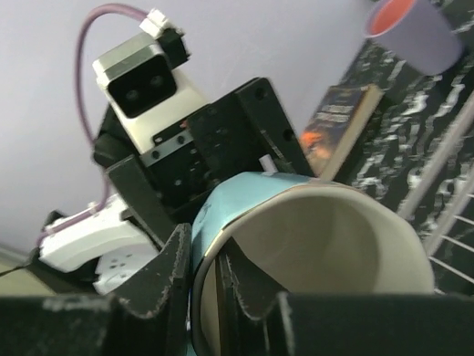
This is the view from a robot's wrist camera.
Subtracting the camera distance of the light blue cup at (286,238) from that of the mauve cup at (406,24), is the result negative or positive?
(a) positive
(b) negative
(a)
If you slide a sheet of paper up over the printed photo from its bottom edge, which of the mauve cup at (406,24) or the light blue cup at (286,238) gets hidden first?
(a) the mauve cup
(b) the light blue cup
(b)
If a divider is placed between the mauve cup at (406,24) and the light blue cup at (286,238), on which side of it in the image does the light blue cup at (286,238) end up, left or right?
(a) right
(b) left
(b)
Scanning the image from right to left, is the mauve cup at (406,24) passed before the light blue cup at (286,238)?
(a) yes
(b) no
(a)
